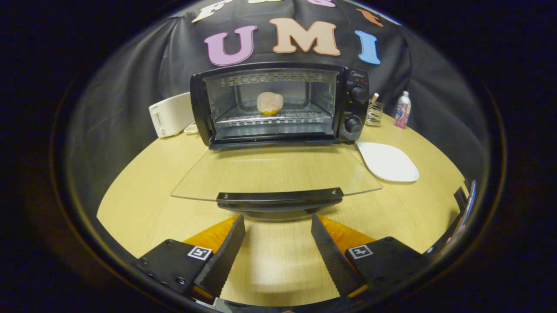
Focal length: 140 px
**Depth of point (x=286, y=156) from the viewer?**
The depth is 282 millimeters.

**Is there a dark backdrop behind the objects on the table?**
Yes, a dark backdrop hangs behind the objects.

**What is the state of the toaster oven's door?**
The toaster oven's door is open.

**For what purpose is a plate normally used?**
Serving or holding food

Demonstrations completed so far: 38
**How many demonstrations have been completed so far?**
38 demonstrations

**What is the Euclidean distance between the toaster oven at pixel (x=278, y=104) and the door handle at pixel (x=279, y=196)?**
~215 millimeters

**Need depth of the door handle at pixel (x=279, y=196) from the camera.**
149 millimeters from the camera.

